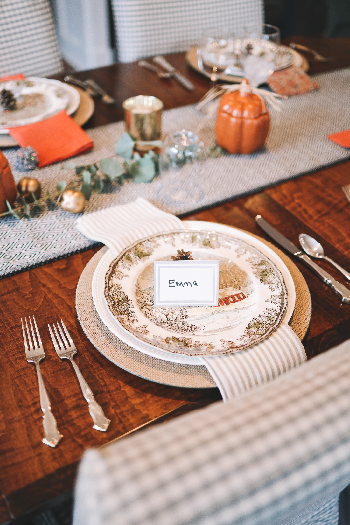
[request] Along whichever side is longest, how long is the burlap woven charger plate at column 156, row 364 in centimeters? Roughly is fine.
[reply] approx. 30 centimetres
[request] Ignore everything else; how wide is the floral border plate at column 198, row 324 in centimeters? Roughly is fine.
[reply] approx. 26 centimetres
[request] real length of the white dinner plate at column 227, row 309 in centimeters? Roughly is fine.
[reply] approx. 28 centimetres
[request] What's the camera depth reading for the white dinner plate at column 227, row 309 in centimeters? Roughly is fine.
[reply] approx. 89 centimetres
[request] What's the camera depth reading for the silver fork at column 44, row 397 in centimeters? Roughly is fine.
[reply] approx. 79 centimetres
